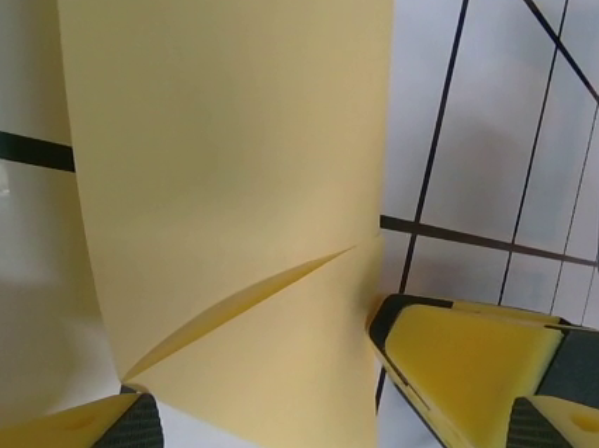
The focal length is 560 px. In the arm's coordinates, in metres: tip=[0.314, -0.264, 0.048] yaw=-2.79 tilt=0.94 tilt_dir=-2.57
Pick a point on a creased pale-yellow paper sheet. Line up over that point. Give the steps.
Creased pale-yellow paper sheet: pixel (224, 3)
Going straight down, the gripper lands at: (188, 352)
Error right in the picture ≈ 0.013 m
Error up in the picture ≈ 0.069 m
Picture right, in the arm's axes = (cos(yaw), sin(yaw)) = (cos(-2.79), sin(-2.79)) = (-0.939, -0.344)
Picture up, in the arm's axes = (-sin(yaw), cos(yaw)) = (0.344, -0.939)
Move = error right × picture right + error up × picture up = 0.013 × (-0.939, -0.344) + 0.069 × (0.344, -0.939) = (0.012, -0.069) m
Target = tip + move = (0.314, -0.264) + (0.012, -0.069) = (0.326, -0.333) m
Length of the move = √(0.012² + (-0.069)²) = 0.070 m
Lined up already (within 0.02 m)? 0.070 ≥ 0.02, so no
